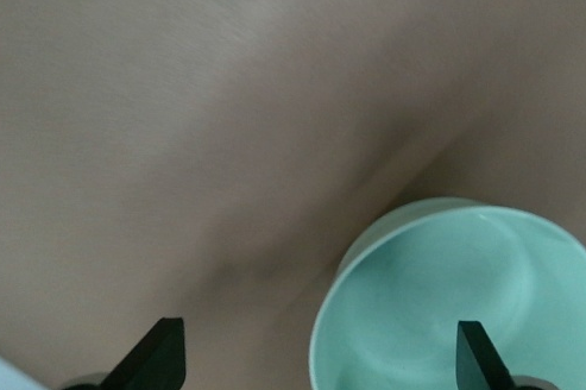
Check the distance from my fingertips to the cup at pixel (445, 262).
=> 76 mm
